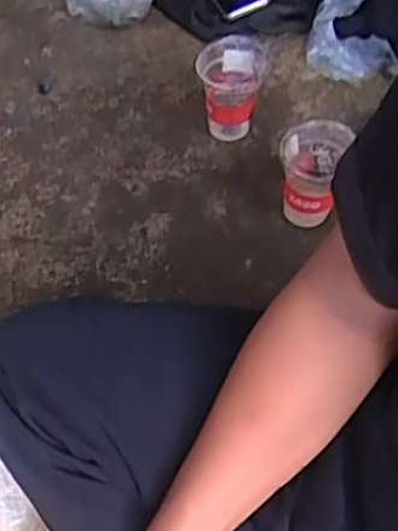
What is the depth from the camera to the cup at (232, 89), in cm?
96.1
